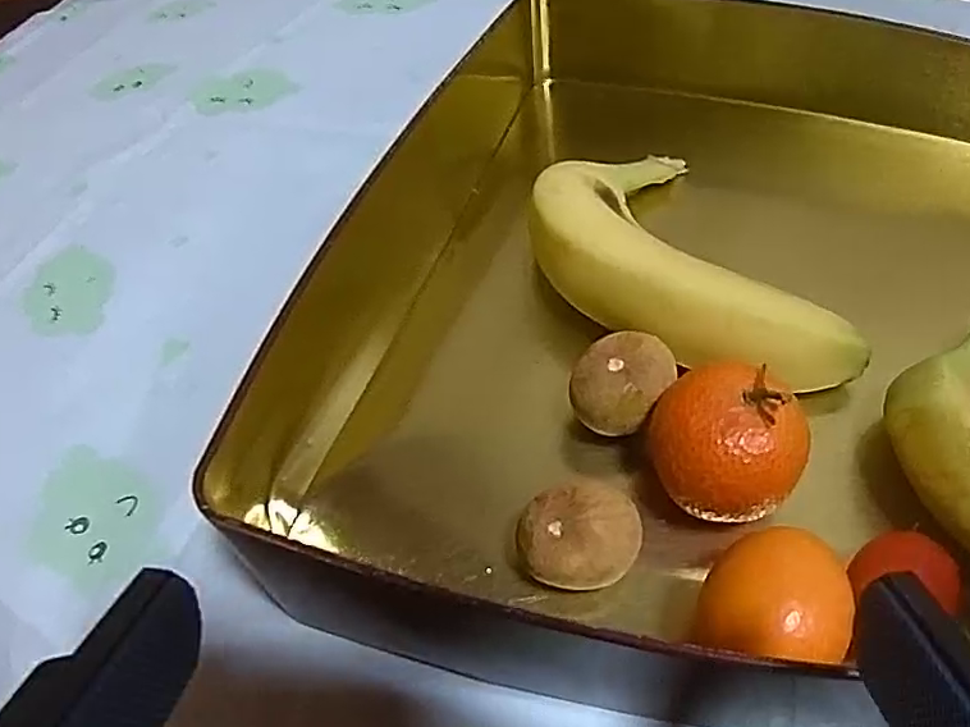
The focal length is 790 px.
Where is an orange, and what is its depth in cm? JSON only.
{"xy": [726, 435], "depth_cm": 17.6}
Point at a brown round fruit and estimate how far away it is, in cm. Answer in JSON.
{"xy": [577, 534], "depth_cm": 17.2}
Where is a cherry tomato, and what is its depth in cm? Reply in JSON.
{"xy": [897, 551], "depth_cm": 16.2}
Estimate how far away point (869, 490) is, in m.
0.199
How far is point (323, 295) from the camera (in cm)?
20.4
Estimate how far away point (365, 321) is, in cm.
23.3
